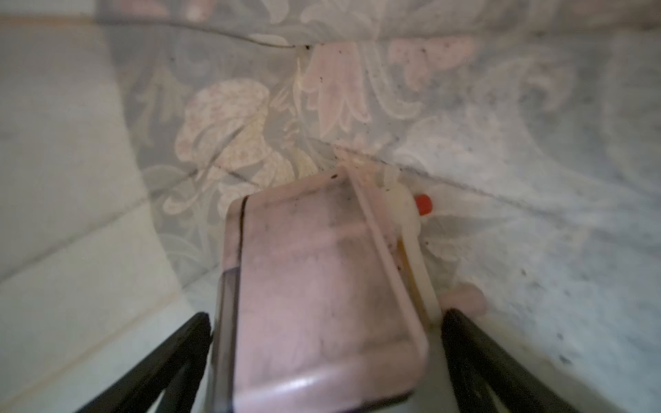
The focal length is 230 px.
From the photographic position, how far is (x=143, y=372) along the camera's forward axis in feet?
0.216

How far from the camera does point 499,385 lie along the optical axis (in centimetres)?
6.7

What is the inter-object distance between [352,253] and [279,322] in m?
0.033

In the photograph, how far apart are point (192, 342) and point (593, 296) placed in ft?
0.438

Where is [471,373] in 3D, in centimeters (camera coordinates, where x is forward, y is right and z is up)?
(8.1, 5.2, -5.7)

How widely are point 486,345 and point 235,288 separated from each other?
0.087m

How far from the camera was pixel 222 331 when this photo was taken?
7.8 cm

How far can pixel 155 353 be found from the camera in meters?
0.073

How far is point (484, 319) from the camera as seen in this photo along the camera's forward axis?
9.4 centimetres

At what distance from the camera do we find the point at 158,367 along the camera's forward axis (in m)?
0.070

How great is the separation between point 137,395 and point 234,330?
0.027 metres

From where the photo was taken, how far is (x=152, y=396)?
0.211 feet

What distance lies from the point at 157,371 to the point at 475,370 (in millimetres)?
101

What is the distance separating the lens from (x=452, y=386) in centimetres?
9.1

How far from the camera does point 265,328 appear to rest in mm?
76

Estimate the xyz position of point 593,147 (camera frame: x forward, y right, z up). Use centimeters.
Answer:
(6.4, 7.5, 1.3)

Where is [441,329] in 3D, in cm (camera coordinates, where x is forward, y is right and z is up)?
(9.6, 5.0, -5.1)
